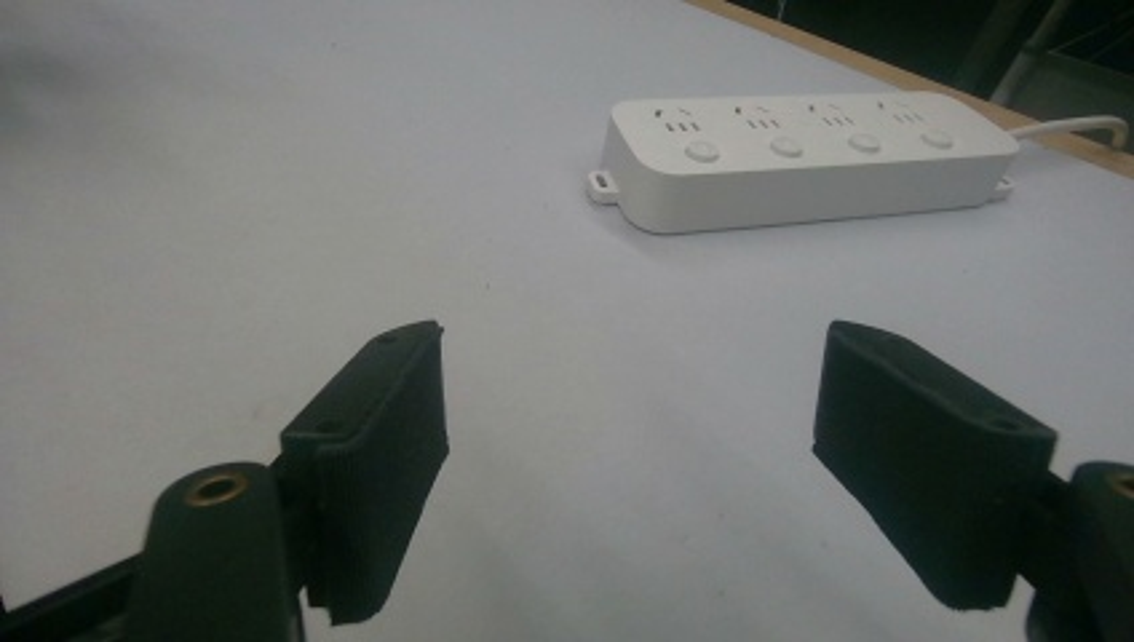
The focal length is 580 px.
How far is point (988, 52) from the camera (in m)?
1.364
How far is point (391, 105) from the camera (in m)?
0.318
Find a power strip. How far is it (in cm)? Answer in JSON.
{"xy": [718, 164], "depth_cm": 24.4}
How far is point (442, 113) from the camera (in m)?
0.317
